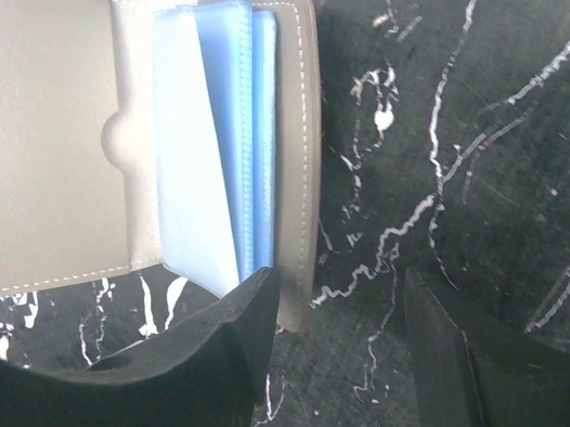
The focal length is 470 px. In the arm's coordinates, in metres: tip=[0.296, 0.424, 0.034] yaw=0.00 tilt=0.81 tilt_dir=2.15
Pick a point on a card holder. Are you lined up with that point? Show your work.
Card holder: pixel (25, 62)
Spot straight below the gripper: (361, 265)
Offset right in the picture ≈ -0.092 m
Offset up in the picture ≈ 0.067 m
Picture right, in the arm's axes = (cos(yaw), sin(yaw)) = (cos(0.00), sin(0.00)) = (1.000, 0.000)
Picture up, in the arm's axes = (-sin(yaw), cos(yaw)) = (0.000, 1.000)
Move = offset right × picture right + offset up × picture up = -0.092 × (1.000, 0.000) + 0.067 × (0.000, 1.000) = (-0.092, 0.067) m
New position = tip + move = (0.296, 0.424) + (-0.092, 0.067) = (0.204, 0.491) m
Distance to move = √((-0.092)² + 0.067²) = 0.114 m
Lined up (within 0.02 m)? 0.114 ≥ 0.02, so no
